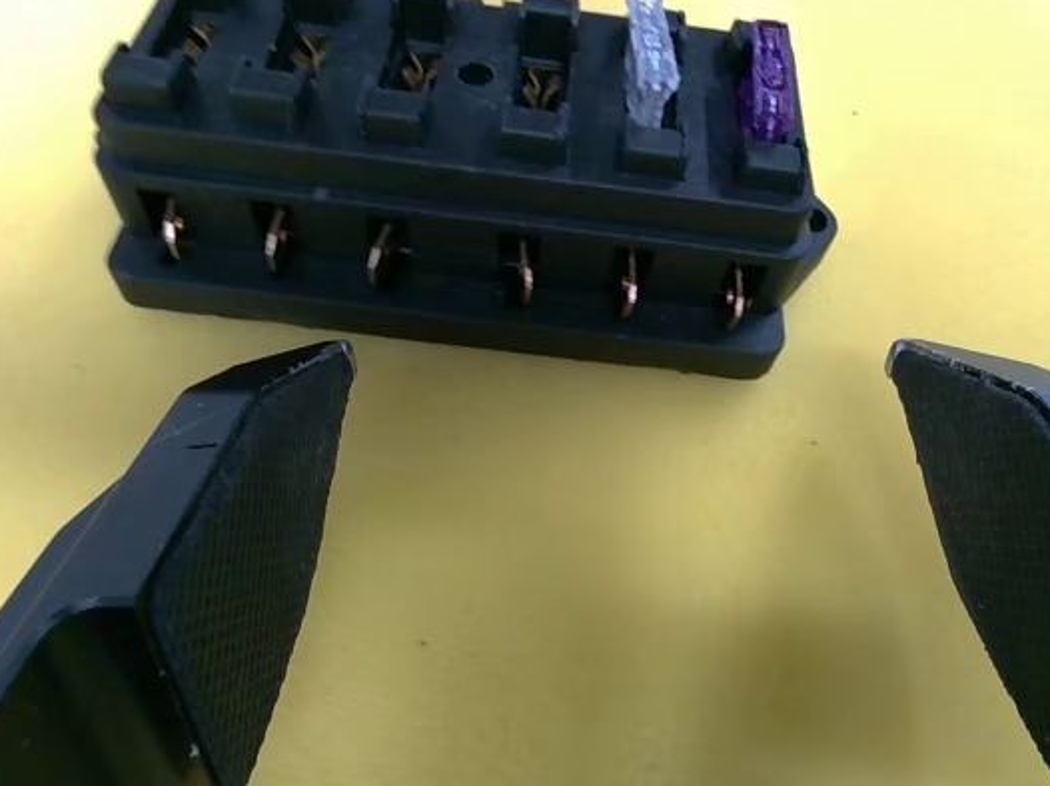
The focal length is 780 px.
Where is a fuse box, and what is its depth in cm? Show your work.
Location: (460, 168)
Endpoints: (94, 114), (821, 202)
Span in pixels = sqrt((821 - 94)^2 + (202 - 114)^2) = 732 px
Actual span: about 8.9 cm
Depth = focal length * actual span / span in pixels = 780 * 8.9 / 732 = 9.5 cm
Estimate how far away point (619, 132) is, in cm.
9.7
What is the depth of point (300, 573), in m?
0.080
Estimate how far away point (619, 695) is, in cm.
8.8
